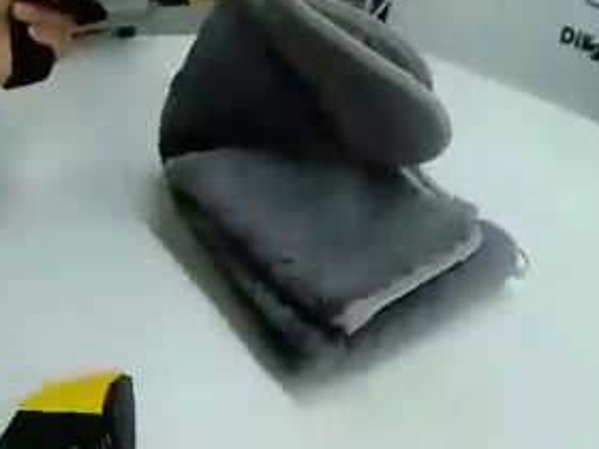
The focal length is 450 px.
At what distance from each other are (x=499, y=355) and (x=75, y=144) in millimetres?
372

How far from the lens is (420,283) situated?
21.9 centimetres

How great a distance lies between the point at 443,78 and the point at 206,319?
85.0 cm

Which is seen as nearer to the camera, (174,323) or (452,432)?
(452,432)

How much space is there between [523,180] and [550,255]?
0.522 feet

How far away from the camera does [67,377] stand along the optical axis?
0.182 meters

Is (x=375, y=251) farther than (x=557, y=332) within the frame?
No

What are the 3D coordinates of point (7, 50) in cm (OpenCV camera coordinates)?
(-18.0, -9.6, 21.5)

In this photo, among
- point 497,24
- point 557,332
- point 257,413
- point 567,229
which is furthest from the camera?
point 497,24

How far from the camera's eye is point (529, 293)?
0.288 metres

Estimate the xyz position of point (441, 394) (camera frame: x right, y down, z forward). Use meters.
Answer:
(0.068, 0.087, 0.208)

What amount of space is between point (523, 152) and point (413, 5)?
2502 millimetres

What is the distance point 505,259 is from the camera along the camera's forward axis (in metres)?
0.312

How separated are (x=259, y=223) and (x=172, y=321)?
0.229 feet

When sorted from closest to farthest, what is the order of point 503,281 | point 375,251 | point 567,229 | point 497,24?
point 375,251, point 503,281, point 567,229, point 497,24

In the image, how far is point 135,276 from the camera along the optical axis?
24.8 centimetres

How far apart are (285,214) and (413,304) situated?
96 mm

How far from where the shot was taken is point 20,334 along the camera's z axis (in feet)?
0.634

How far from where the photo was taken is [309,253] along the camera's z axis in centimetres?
21.8

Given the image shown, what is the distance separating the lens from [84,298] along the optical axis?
22.6 centimetres

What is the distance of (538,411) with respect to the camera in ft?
0.652

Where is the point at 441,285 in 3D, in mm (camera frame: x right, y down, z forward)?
(91, 41, 283)

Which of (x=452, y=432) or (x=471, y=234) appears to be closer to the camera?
(x=452, y=432)
